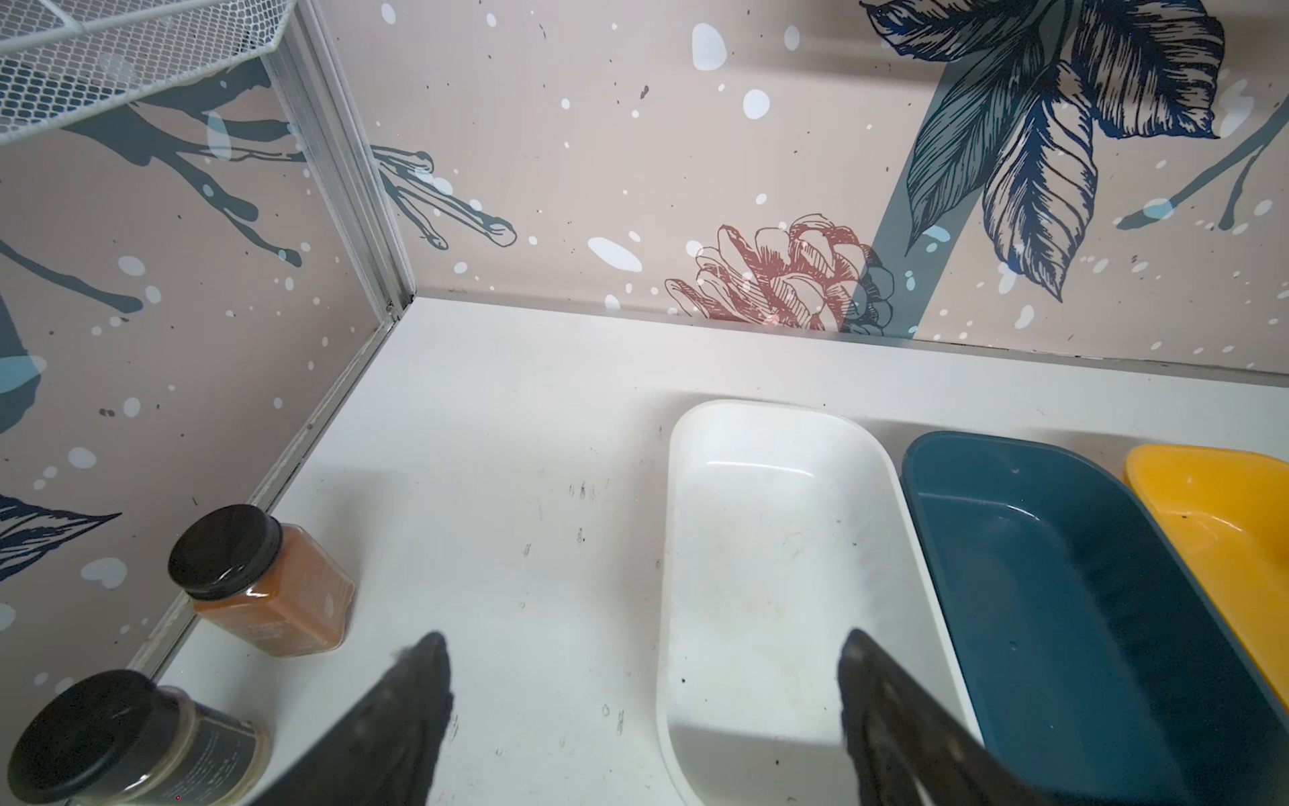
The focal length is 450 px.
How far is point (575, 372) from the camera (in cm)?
46.3
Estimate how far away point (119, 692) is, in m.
0.18
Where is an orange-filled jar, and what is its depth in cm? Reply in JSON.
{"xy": [262, 580], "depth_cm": 23.2}
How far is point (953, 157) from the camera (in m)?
0.43
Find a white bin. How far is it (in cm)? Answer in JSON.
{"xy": [794, 552], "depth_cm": 34.5}
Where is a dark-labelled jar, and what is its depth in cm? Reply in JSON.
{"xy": [123, 743], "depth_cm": 17.7}
